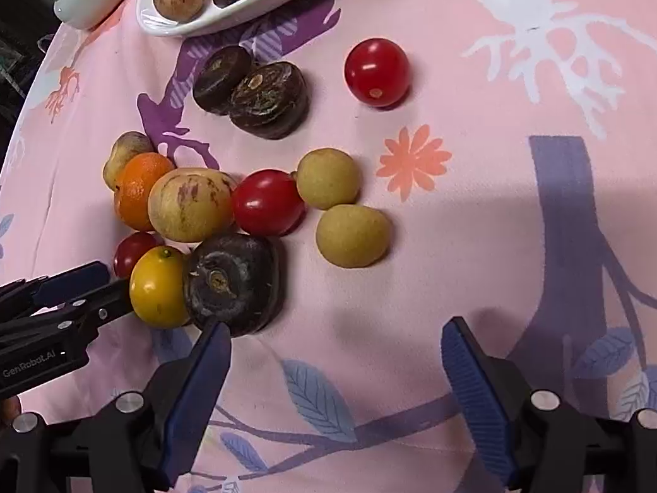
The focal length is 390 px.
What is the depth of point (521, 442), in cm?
6.5
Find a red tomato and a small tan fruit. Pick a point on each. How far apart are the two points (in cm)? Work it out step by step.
Red tomato: pixel (267, 204), depth ≈ 16.3 cm
Small tan fruit: pixel (190, 202), depth ≈ 15.9 cm
Offset across the image ≈ 3.4 cm
Depth offset = 16.3 - 15.9 = 0.4 cm
Distance = √(offset across the image² + depth offset²) = √(3.4² + 0.4²) = 3.4 cm
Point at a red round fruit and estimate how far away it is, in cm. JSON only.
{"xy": [376, 71], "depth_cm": 15.7}
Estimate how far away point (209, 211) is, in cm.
16.4
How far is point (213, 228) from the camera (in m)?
0.17
